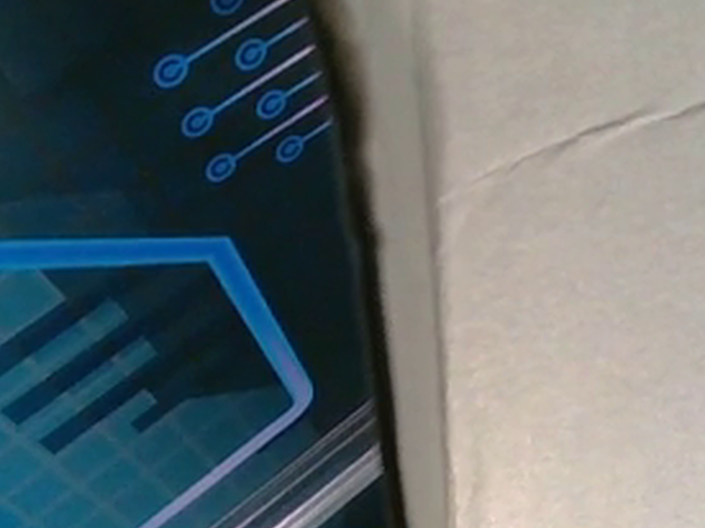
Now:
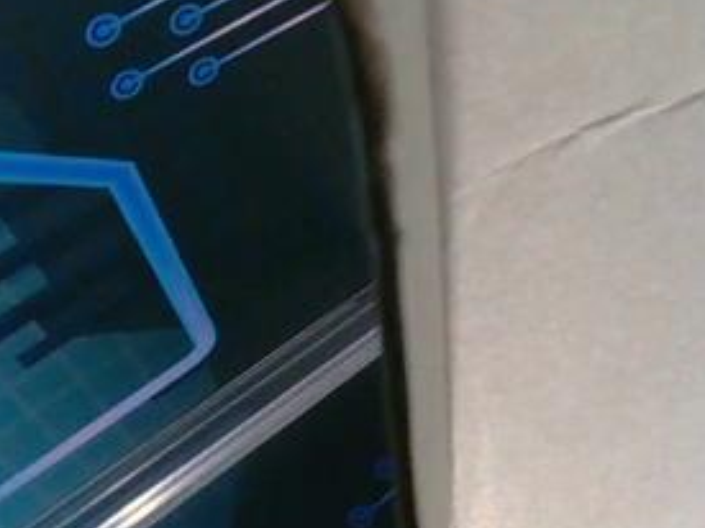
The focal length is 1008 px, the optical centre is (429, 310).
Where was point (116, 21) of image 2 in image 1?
[208, 113]
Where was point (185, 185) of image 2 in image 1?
[278, 254]
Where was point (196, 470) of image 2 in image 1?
[302, 518]
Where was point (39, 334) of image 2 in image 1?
[150, 400]
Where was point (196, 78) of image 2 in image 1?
[283, 155]
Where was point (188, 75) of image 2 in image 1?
[276, 154]
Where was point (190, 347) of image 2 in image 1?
[290, 402]
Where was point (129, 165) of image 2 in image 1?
[225, 240]
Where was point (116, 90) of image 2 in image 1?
[211, 174]
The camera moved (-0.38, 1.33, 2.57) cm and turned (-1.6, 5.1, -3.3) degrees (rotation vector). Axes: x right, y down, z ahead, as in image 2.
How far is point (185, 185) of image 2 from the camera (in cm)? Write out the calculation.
Match in image 1: (278, 254)
Lens distortion: small
With the camera's turn undone = (278, 254) rotated by (1.6, -5.1, 3.3) degrees = (189, 213)
Disparity in y = 213 - 185 = 28 px
Pixels from centre = 213 - 310 = -97 px
Depth = (focal length · move down - pixels from centre · move ahead) / disparity = (1008 · 1.33 - (-97) · 2.57) / 28 = (1340.64 - (-249.29)) / 28 = 1589.93 / 28 = 56.8 cm
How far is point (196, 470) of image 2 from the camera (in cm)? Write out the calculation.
Match in image 1: (302, 518)
Lens distortion: small
With the camera's turn undone = (302, 518) rotated by (1.6, -5.1, 3.3) degrees = (199, 482)
Disparity in y = 482 - 470 = 12 px
Pixels from centre = 482 - 310 = 172 px
Depth = (focal length · move down - pixels from centre · move ahead) / disparity = (1008 · 1.33 - 172 · 2.57) / 12 = (1340.64 - 442.04) / 12 = 898.6 / 12 = 74.9 cm
